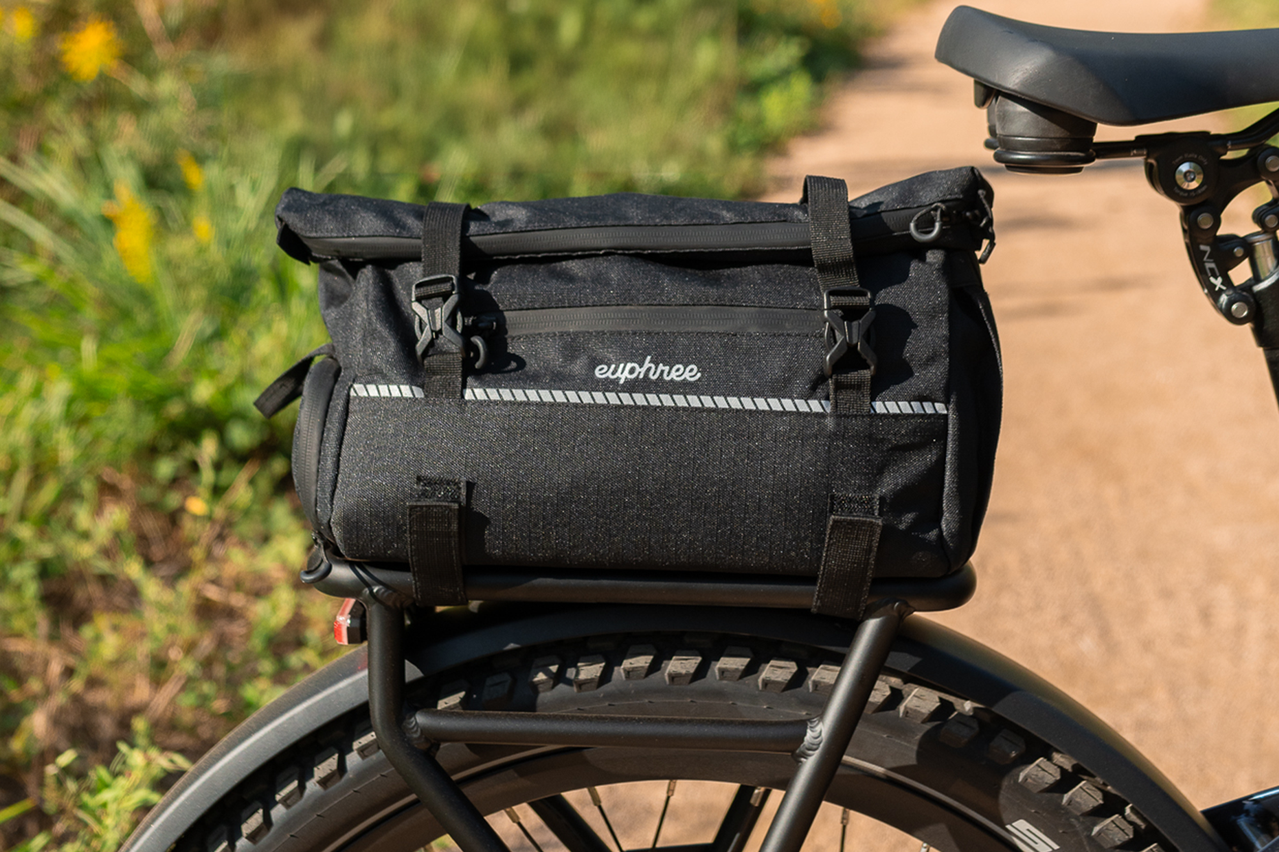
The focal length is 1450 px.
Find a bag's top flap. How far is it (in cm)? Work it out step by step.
Location: (582, 213)
Opposite edges: (280, 228), (991, 197)
Size in the image = √((991 - 280)² + (228 - 197)²) = 712 px
True size ≈ 38.1 cm
Depth = focal length · true size / size in the image = 1450 · 38.1 / 712 = 77.6 cm
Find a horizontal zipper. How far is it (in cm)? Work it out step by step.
Location: (657, 237)
Opposite edges: (309, 247), (969, 232)
Size in the image = √((969 - 309)² + (247 - 232)²) = 660 px
True size ≈ 35.0 cm
Depth = focal length · true size / size in the image = 1450 · 35.0 / 660 = 76.9 cm
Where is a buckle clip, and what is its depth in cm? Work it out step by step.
Location: (847, 330)
Opposite edges: (844, 287), (872, 375)
Size in the image = √((872 - 844)² + (375 - 287)²) = 92 px
True size ≈ 4.7 cm
Depth = focal length · true size / size in the image = 1450 · 4.7 / 92 = 74.1 cm
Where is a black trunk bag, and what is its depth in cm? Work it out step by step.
Location: (648, 384)
Opposite edges: (265, 394), (996, 384)
Size in the image = √((996 - 265)² + (394 - 384)²) = 731 px
True size ≈ 37.8 cm
Depth = focal length · true size / size in the image = 1450 · 37.8 / 731 = 75.0 cm
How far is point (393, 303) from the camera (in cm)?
77.2
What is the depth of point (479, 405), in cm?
74.6
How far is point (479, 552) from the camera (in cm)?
74.9
